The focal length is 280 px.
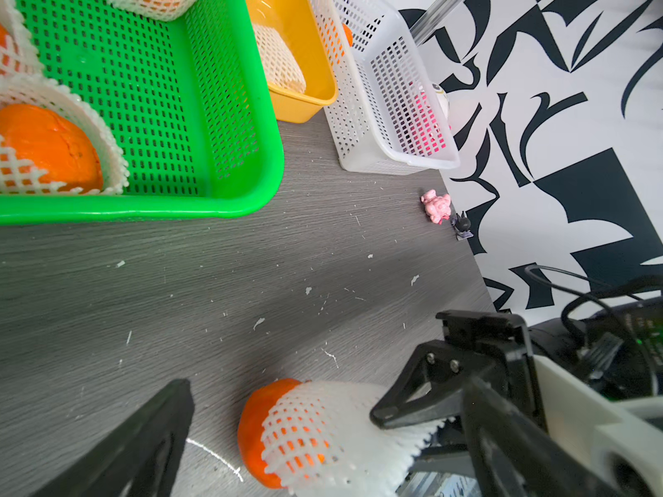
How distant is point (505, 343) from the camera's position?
7.03 inches

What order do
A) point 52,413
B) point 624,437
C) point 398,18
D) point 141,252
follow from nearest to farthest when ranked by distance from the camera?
1. point 624,437
2. point 52,413
3. point 141,252
4. point 398,18

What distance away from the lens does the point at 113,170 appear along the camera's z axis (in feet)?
0.590

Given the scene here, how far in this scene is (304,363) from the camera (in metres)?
0.311

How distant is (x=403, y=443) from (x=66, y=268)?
25.7cm

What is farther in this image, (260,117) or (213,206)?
(260,117)

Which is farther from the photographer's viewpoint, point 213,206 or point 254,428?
point 254,428

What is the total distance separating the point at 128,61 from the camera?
0.270 m

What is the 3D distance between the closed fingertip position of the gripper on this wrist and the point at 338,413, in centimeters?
9.0

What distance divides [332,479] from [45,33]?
15.59 inches

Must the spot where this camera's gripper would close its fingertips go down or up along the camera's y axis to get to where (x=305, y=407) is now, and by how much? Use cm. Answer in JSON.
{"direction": "down", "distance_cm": 4.7}

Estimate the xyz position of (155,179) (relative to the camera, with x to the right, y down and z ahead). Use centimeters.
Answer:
(-16.9, -6.2, 25.7)

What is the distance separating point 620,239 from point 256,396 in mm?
725

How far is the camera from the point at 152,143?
26.3cm

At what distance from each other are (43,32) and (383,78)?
555mm

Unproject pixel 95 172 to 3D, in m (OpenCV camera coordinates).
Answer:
(-0.168, -0.051, 0.188)

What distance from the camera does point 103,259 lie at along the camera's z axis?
8.57 inches

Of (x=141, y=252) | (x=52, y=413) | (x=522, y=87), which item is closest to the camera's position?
(x=52, y=413)

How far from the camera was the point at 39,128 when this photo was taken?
0.510ft

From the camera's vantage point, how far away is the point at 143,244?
23.9 centimetres

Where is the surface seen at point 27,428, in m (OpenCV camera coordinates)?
(-0.192, 0.106, 0.170)

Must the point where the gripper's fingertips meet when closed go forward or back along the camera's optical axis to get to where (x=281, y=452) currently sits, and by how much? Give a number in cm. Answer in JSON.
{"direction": "forward", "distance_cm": 7.0}

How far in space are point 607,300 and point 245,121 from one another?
12.81 inches

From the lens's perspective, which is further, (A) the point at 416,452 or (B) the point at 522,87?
(B) the point at 522,87

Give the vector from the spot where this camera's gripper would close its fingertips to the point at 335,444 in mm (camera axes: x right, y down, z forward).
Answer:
(6, 53, 59)

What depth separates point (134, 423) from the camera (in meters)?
0.071

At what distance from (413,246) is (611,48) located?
51.0cm
